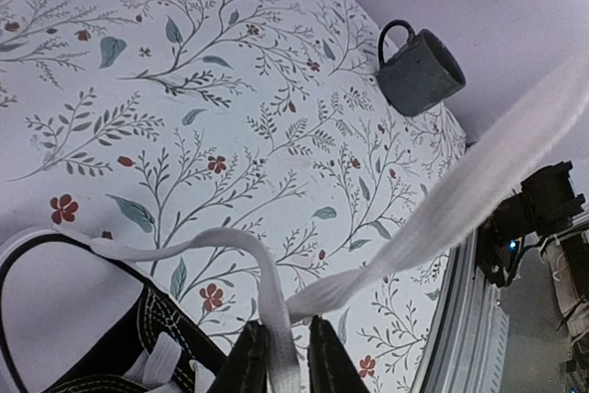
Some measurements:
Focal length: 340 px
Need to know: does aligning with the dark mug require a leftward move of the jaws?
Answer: No.
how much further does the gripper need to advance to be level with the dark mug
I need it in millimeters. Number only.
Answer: 318
